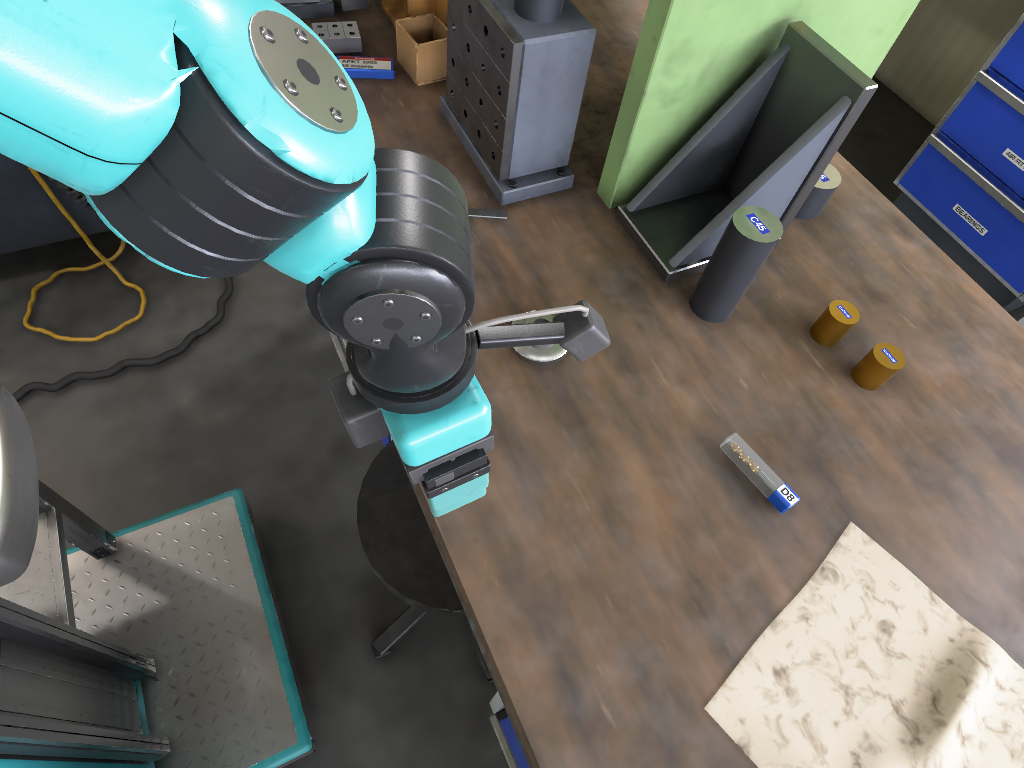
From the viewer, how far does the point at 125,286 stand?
1.805m

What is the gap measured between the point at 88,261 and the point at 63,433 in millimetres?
577

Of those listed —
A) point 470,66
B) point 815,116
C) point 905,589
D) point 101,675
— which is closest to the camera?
point 905,589

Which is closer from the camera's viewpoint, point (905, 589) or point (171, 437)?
point (905, 589)

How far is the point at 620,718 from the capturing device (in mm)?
574

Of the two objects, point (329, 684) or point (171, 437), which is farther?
point (171, 437)

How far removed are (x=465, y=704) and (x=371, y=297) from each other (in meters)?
1.301

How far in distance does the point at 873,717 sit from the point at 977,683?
11.3 cm

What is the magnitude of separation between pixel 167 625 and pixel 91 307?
1007 mm

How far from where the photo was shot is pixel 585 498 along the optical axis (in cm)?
68.6

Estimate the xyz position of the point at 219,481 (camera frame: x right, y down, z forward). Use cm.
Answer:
(-71.4, 23.8, 152.7)

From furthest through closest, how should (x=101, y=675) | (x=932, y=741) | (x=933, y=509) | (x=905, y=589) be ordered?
(x=101, y=675)
(x=933, y=509)
(x=905, y=589)
(x=932, y=741)

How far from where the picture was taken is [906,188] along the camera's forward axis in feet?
7.042

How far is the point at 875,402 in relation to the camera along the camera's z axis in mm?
796

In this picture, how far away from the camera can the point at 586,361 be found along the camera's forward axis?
0.784 meters

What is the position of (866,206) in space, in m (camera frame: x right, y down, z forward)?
(0.567, -0.284, 1.001)

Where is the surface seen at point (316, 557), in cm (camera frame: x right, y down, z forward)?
(-45.5, 40.4, 145.5)

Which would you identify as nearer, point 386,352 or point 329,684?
point 386,352

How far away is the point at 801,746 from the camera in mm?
576

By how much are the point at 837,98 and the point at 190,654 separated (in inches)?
54.83

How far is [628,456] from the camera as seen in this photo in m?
0.719

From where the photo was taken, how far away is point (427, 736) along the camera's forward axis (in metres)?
1.287

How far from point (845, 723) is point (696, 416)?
0.339 m
